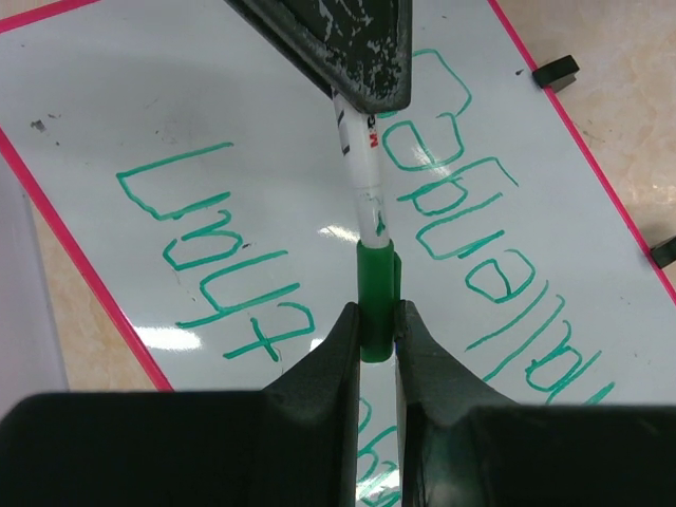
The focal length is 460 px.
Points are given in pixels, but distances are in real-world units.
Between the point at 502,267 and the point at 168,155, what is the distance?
0.646 feet

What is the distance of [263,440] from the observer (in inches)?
1.45

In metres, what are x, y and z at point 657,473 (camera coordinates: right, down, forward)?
(0.022, 0.015, 0.029)

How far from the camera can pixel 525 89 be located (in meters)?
0.296

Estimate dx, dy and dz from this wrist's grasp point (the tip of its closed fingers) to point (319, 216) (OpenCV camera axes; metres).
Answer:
(-0.024, -0.040, 0.103)

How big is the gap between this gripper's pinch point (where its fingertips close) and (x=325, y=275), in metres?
0.101

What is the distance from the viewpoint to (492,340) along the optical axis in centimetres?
26.1

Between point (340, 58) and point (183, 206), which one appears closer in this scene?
point (340, 58)

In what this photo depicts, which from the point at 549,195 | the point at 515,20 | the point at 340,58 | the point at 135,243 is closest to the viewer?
the point at 340,58

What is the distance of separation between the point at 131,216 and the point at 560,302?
249 mm

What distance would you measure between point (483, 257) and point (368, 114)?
18.1 centimetres

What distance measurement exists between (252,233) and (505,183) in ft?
0.519

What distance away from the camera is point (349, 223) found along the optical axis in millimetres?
255

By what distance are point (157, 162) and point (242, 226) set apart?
0.052 metres

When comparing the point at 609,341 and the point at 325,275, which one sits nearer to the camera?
the point at 325,275

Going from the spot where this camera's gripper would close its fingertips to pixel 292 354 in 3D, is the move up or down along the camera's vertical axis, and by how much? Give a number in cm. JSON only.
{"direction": "down", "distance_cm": 3.2}

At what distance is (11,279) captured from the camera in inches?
23.27

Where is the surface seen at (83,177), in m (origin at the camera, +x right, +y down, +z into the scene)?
(-0.122, -0.036, 0.230)

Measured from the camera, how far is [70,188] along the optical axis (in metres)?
0.229

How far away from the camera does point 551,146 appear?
0.293m

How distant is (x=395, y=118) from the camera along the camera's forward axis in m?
0.271

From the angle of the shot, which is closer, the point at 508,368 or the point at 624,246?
the point at 508,368

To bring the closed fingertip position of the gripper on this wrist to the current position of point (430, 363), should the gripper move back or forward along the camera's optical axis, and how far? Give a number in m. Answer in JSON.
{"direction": "back", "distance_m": 0.055}

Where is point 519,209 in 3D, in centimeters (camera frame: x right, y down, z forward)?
(11.5, -2.8, 28.0)

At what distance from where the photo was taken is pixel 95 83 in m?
0.238

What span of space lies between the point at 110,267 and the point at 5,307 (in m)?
0.469

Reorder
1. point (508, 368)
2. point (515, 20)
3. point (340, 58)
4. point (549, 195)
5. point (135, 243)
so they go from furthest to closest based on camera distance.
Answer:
point (515, 20)
point (549, 195)
point (508, 368)
point (135, 243)
point (340, 58)
